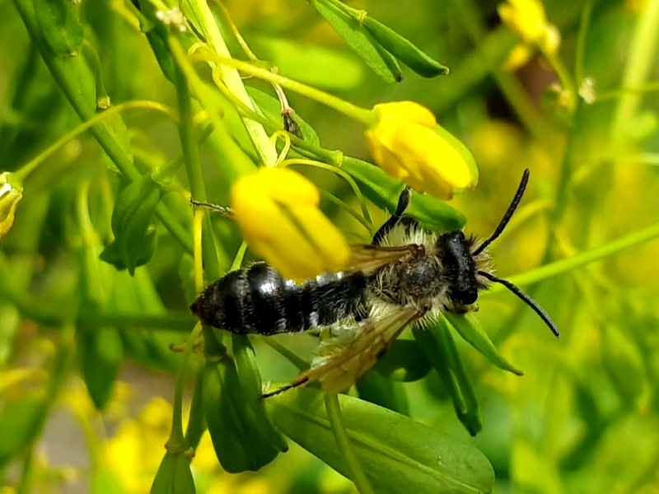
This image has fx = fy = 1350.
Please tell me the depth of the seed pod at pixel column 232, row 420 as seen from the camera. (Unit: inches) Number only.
1.7
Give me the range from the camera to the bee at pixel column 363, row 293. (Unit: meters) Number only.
0.051
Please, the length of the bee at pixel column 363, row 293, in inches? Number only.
0.4
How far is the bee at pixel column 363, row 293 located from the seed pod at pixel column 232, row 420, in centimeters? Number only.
0.9
